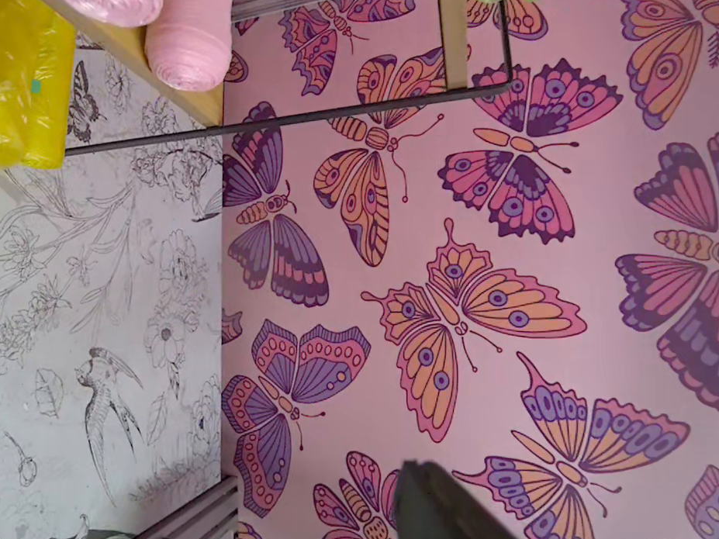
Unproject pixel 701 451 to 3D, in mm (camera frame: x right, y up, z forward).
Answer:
(354, -178, 748)

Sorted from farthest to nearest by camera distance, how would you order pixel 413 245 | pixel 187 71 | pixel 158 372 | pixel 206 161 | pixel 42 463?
pixel 413 245 → pixel 206 161 → pixel 158 372 → pixel 42 463 → pixel 187 71

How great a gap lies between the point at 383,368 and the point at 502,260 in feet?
0.690

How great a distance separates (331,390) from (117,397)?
13.95 inches

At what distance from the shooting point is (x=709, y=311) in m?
0.755

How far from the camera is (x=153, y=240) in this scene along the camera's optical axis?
59.4cm

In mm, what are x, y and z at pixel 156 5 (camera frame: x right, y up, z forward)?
(-92, 116, 218)

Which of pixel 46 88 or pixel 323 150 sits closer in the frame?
pixel 46 88

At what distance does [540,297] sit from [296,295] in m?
0.319

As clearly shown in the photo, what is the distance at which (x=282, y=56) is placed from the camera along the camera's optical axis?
0.870 meters

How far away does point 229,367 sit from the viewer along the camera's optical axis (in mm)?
834

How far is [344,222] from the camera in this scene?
822mm

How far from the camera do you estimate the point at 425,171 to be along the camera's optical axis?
31.88 inches

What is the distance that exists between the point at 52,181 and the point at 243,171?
449 millimetres

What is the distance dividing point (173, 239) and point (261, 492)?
394mm

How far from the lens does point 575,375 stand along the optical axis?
769 mm

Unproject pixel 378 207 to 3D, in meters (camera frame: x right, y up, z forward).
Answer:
(0.023, 0.088, 0.816)

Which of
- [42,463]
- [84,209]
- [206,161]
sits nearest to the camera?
[42,463]

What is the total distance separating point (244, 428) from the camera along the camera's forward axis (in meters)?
0.826

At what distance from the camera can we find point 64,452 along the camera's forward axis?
44.0 cm

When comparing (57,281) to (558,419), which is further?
(558,419)

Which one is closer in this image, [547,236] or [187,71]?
[187,71]

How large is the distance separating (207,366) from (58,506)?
0.308 meters
